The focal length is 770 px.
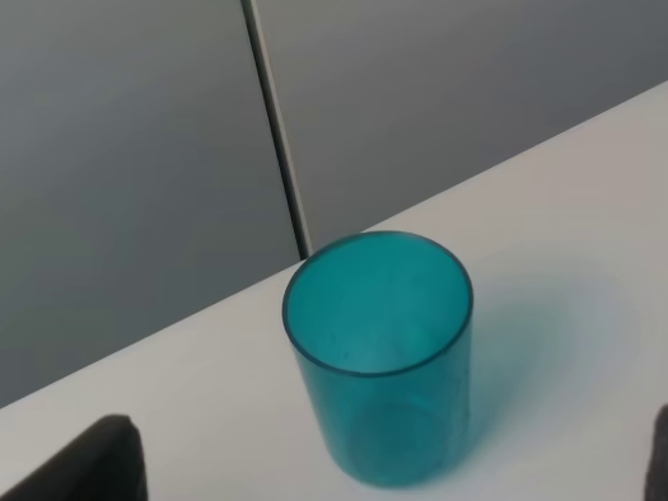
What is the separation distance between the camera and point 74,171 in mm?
521

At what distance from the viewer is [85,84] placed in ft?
1.609

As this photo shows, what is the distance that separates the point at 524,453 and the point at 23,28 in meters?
0.358

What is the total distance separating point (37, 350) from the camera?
59.6 cm

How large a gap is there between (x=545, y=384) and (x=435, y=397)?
0.302 ft

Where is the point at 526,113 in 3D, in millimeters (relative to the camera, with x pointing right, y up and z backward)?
(173, 123, -689)

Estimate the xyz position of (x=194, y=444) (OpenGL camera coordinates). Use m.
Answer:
(-0.063, -0.088, -0.354)

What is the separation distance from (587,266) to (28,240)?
36.5 cm

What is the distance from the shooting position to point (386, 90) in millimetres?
603

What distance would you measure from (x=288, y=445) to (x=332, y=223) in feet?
1.100

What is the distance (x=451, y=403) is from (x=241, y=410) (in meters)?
0.112

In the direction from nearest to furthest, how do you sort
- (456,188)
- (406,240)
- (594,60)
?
(406,240) < (456,188) < (594,60)

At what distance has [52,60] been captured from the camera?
1.547ft

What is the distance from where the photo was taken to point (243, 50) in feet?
1.733

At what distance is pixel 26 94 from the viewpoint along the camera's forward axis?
47.6cm

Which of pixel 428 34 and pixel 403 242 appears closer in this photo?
pixel 403 242

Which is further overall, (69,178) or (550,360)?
(69,178)

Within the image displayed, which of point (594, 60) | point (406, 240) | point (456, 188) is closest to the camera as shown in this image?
point (406, 240)

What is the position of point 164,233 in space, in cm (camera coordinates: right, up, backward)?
(-12.7, 1.3, -58.6)

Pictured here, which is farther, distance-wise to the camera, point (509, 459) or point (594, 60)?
point (594, 60)

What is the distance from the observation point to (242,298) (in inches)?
16.30

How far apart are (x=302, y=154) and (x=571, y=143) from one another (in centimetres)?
21.4

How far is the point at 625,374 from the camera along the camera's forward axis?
0.353 m
